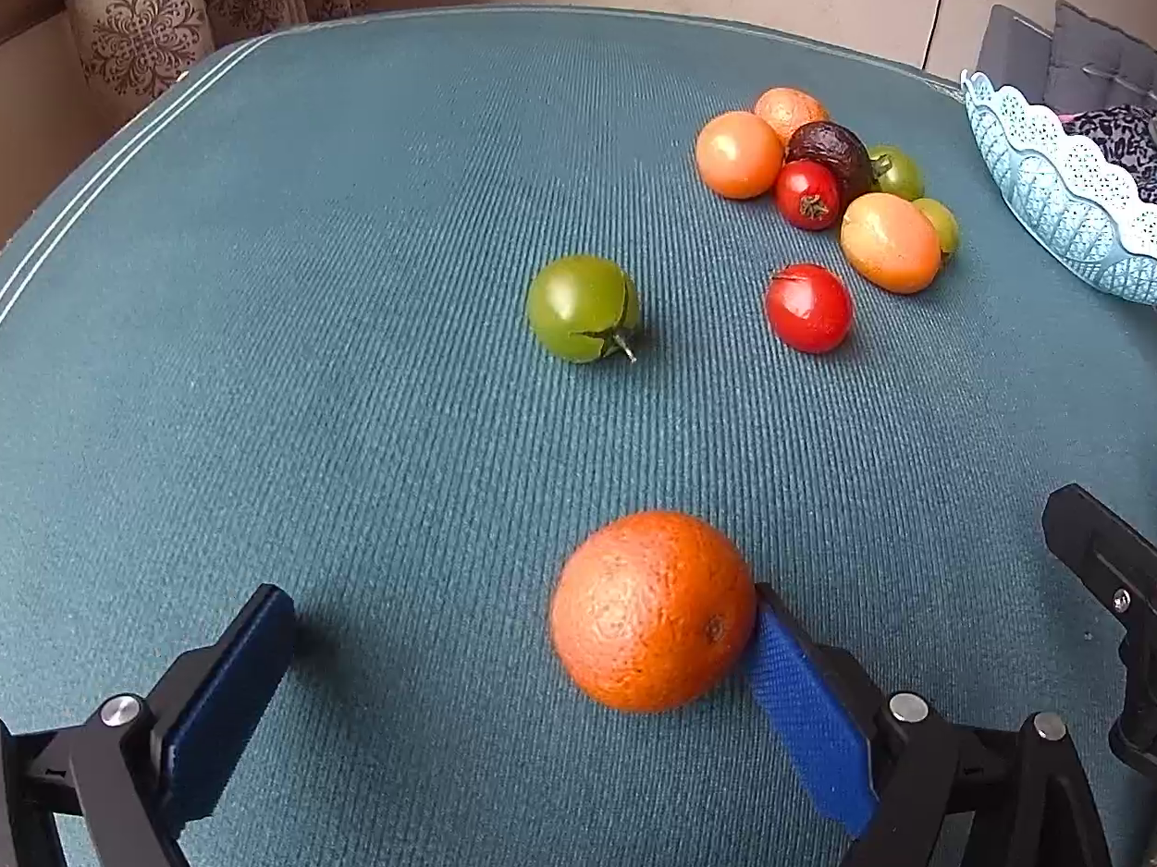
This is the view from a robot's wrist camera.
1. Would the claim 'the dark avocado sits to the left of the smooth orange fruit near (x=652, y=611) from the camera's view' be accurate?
no
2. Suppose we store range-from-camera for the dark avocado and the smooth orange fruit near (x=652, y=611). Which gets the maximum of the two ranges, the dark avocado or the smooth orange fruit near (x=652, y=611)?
the dark avocado
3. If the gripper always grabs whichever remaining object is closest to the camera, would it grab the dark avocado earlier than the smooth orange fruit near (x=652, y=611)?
no
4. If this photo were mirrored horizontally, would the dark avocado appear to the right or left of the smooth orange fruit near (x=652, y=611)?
left
